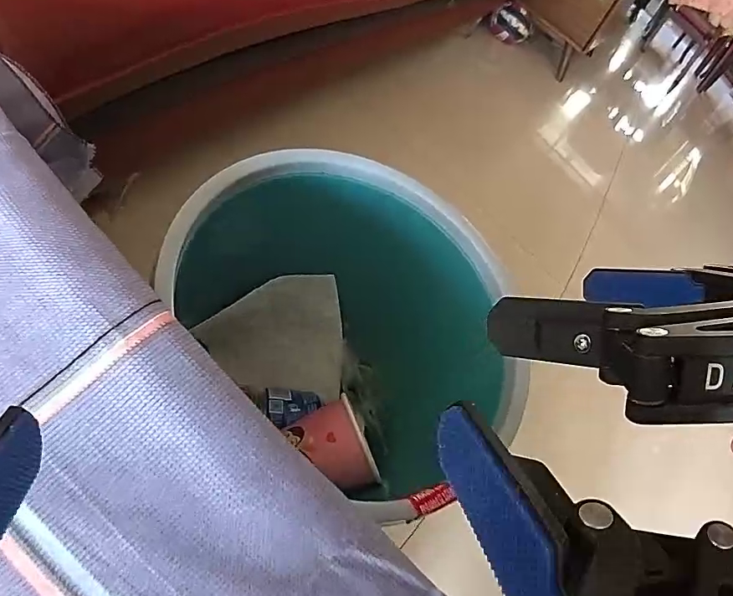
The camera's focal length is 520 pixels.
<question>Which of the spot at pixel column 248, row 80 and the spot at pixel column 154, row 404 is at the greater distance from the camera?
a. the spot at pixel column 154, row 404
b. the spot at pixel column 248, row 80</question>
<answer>b. the spot at pixel column 248, row 80</answer>
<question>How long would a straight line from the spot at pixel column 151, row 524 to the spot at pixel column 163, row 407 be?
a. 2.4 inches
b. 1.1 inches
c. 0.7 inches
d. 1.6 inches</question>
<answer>d. 1.6 inches</answer>
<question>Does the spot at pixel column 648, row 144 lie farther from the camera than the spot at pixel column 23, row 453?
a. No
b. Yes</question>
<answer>b. Yes</answer>
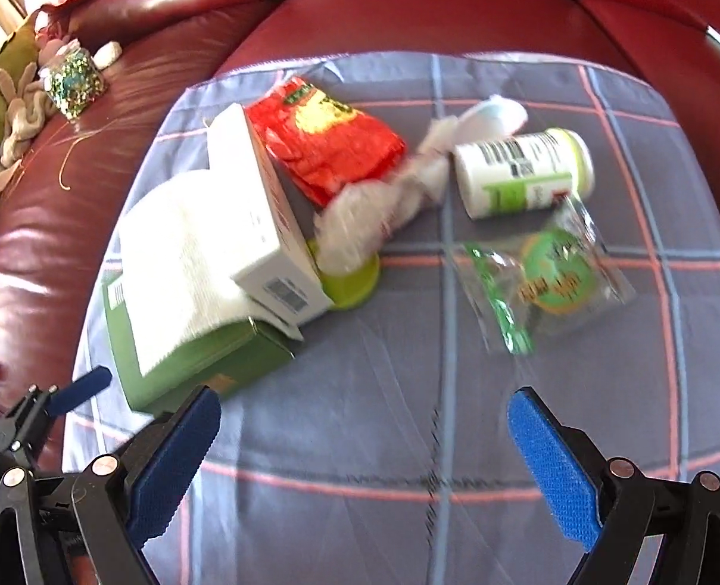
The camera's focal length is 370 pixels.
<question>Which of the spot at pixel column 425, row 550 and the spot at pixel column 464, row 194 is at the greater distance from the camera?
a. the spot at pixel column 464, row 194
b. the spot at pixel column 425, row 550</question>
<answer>a. the spot at pixel column 464, row 194</answer>
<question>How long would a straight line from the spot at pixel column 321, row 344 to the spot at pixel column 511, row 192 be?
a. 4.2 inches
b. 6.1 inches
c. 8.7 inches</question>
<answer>b. 6.1 inches</answer>
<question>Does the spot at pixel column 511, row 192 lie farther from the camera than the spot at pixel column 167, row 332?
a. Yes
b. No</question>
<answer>a. Yes</answer>
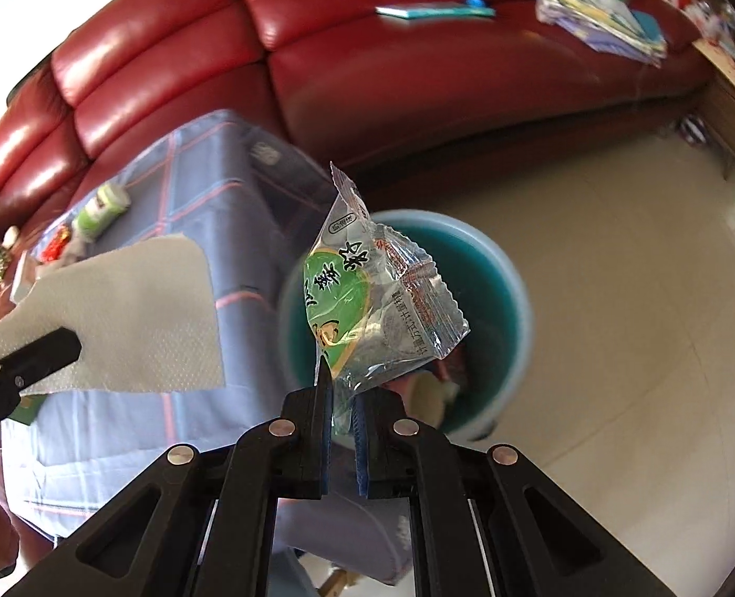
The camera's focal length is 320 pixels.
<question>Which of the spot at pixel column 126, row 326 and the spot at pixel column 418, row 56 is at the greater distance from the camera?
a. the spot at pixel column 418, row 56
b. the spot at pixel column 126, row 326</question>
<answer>a. the spot at pixel column 418, row 56</answer>
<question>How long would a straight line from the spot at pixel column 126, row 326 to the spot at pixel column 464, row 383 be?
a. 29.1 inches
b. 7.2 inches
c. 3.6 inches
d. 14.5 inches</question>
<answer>d. 14.5 inches</answer>
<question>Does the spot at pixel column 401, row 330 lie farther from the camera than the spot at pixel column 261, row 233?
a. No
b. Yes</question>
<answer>a. No</answer>
